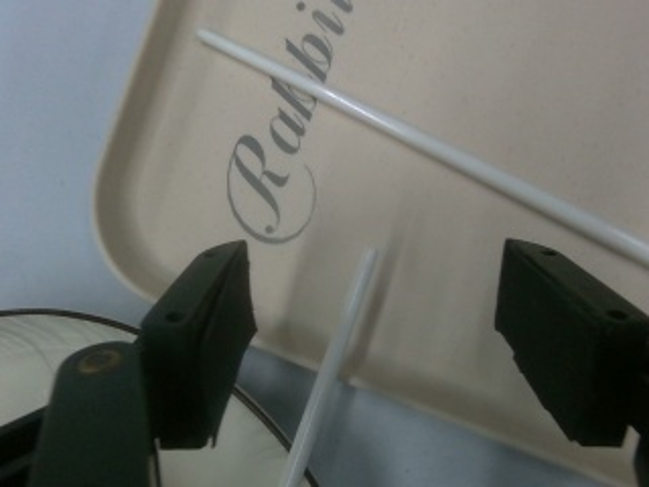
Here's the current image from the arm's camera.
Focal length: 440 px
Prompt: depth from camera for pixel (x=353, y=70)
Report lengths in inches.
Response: 5.5

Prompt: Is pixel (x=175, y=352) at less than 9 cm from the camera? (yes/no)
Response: yes

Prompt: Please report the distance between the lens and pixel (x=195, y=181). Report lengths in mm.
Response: 145

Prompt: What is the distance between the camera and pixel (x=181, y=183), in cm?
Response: 14.5

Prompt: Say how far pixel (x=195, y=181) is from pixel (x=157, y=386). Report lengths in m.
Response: 0.090

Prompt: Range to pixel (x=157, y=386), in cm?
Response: 6.8

